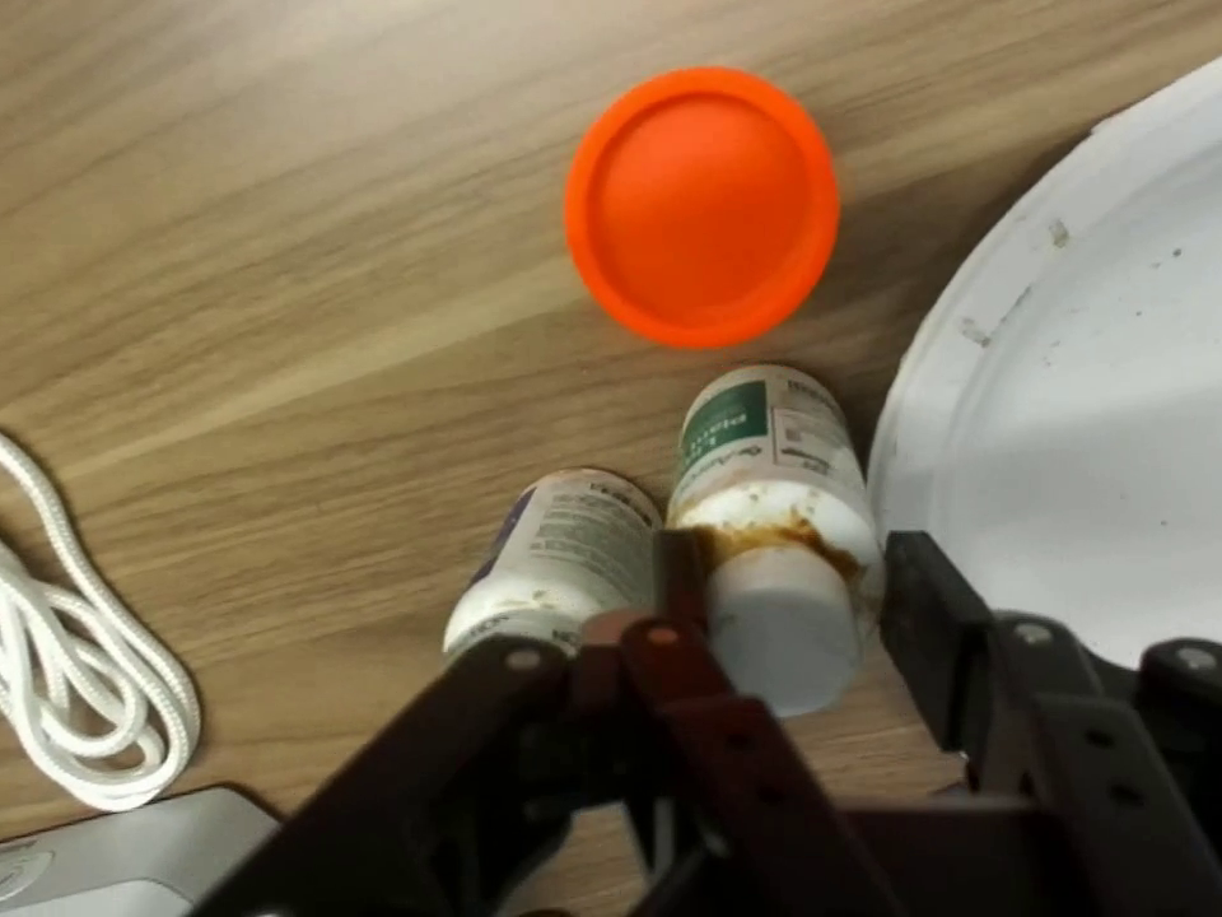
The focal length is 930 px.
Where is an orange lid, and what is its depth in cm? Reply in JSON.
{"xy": [703, 208], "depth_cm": 17.5}
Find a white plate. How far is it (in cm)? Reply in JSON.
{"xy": [1156, 454], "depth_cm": 23.1}
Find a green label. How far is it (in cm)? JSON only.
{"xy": [731, 418], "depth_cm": 19.8}
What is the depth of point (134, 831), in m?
0.322
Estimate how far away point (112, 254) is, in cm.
25.3
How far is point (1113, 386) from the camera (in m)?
0.225
